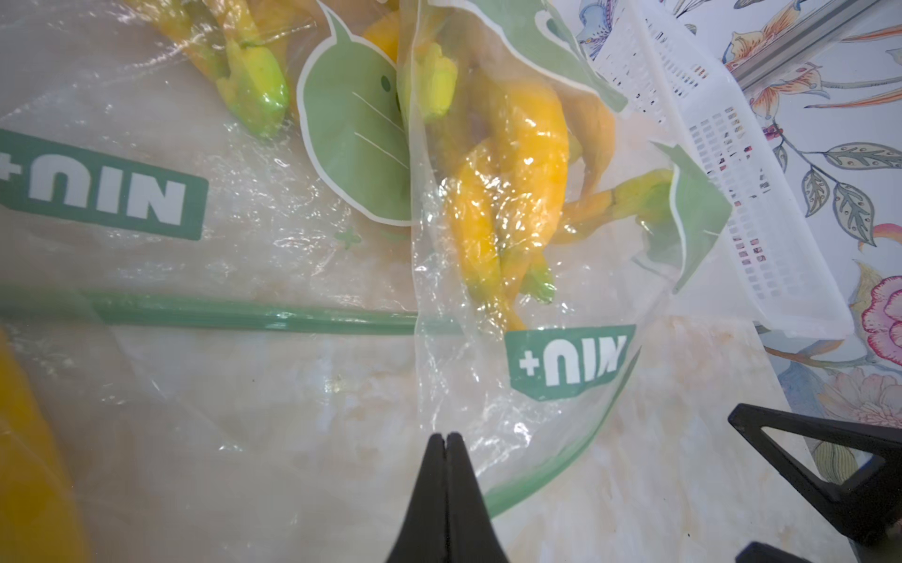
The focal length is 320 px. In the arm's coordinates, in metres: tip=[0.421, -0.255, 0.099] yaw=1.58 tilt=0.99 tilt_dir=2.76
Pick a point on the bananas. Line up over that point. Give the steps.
Bananas: at (507, 195)
Where the gripper would land: (362, 440)
Offset right in the picture: about 0.036 m
Offset up in the picture: about 0.103 m
Picture right, in the arm's axes = (cos(yaw), sin(yaw)) = (cos(1.58), sin(1.58)) = (-0.009, 1.000)
Picture up, in the arm's axes = (-sin(yaw), cos(yaw)) = (-1.000, -0.009)
Move = offset right * picture right + offset up * picture up = 0.036 * (-0.009, 1.000) + 0.103 * (-1.000, -0.009) = (-0.103, 0.035) m
Target = tip + move = (0.421, -0.255) + (-0.103, 0.035) = (0.318, -0.220) m
Length of the move = sqrt((-0.103)^2 + 0.035^2) = 0.109 m
Lined up before the move (within 0.02 m)? 0.109 >= 0.02, so no
